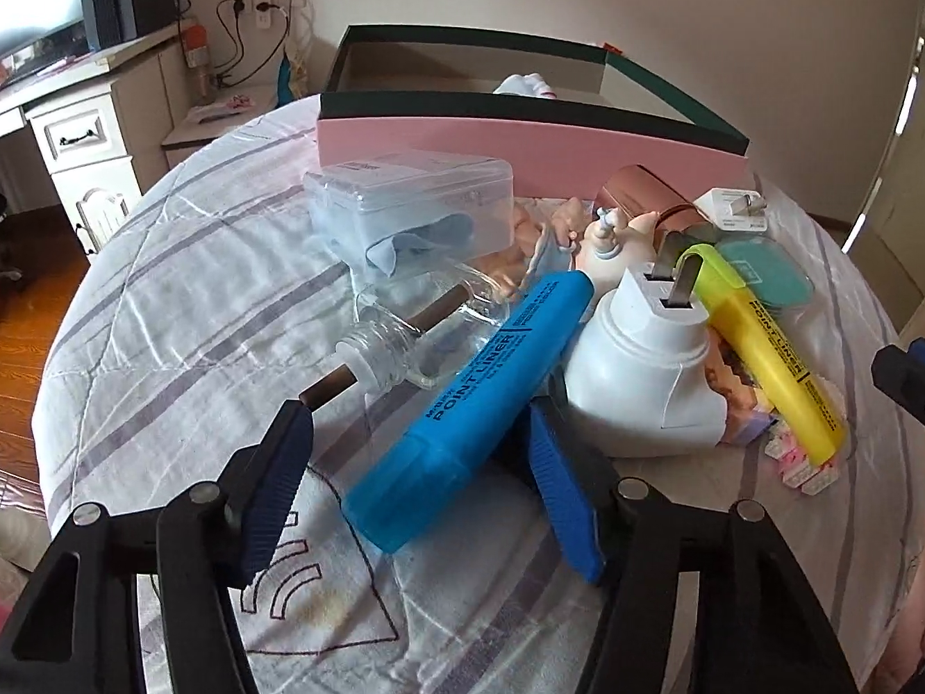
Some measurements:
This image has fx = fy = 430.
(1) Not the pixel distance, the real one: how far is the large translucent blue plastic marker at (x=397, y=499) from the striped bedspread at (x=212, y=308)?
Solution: 111 mm
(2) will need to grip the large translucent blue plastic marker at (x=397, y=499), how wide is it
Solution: 19 mm
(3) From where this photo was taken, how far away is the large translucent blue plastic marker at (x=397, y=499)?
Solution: 94 mm
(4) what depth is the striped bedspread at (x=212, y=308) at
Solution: 160 mm
